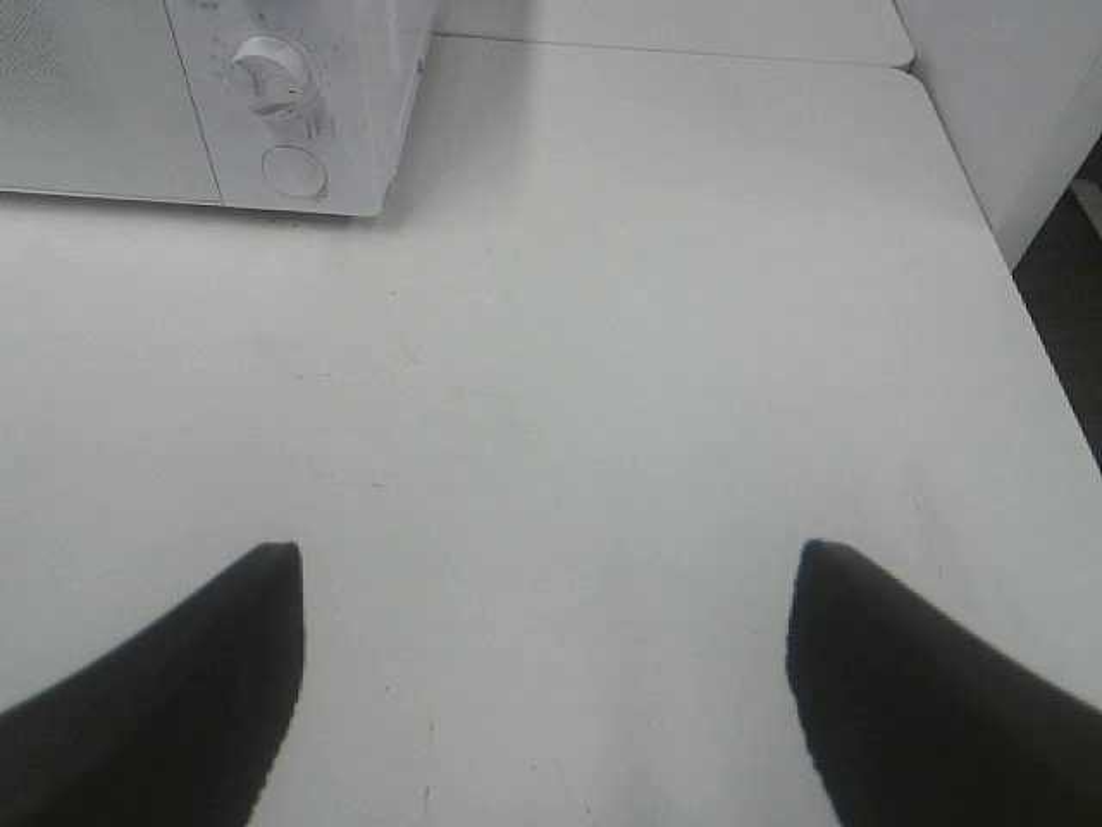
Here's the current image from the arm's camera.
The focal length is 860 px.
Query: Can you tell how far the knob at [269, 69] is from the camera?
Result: 42.4 centimeters.
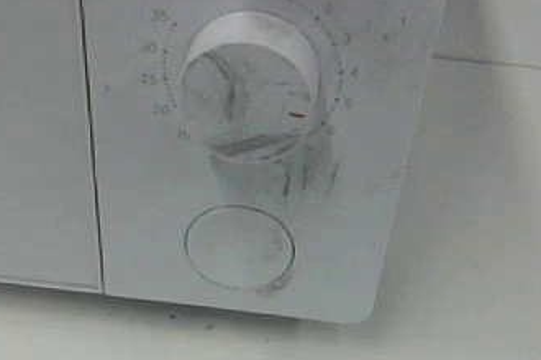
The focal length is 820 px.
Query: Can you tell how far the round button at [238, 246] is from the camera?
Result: 26.6 centimeters.
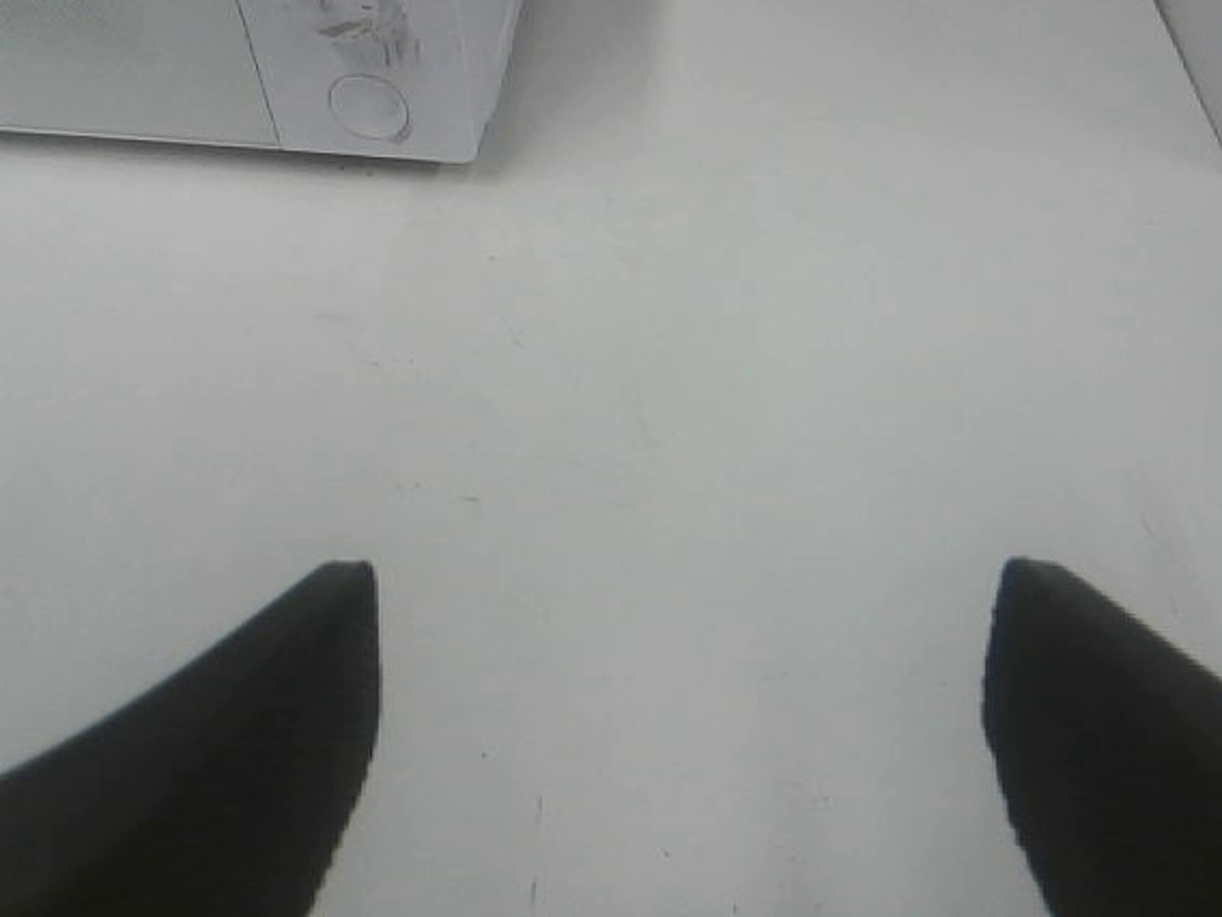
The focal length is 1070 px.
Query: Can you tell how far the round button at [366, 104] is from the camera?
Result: 49.1 centimeters.
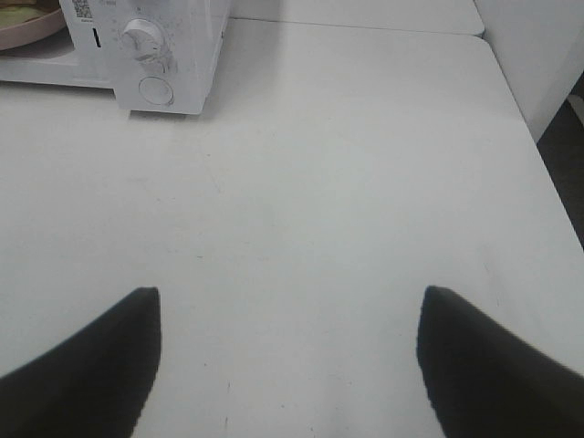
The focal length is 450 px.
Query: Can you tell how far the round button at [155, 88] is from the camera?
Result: 49.1 centimeters.
